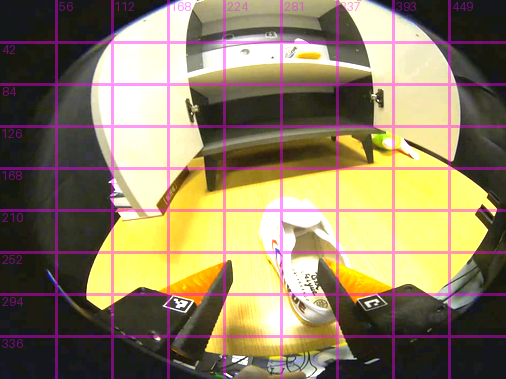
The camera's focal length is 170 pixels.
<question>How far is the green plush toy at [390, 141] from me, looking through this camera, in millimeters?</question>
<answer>370 millimetres</answer>
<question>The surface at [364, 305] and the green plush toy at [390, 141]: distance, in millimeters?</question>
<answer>538 millimetres</answer>
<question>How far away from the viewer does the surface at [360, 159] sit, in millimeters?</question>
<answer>409 millimetres</answer>
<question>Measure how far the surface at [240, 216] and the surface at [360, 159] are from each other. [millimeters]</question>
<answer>383 millimetres</answer>
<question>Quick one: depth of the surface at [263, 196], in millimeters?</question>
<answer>348 millimetres</answer>
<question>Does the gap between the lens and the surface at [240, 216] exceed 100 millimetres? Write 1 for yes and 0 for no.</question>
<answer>1</answer>
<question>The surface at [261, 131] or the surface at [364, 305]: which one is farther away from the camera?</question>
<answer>The surface at [261, 131]</answer>
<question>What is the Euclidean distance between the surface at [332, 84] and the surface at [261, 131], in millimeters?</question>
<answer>328 millimetres</answer>
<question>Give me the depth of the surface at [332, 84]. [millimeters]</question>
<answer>410 millimetres</answer>
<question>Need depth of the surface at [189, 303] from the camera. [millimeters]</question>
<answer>69 millimetres</answer>
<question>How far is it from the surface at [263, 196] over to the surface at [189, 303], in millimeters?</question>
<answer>291 millimetres</answer>
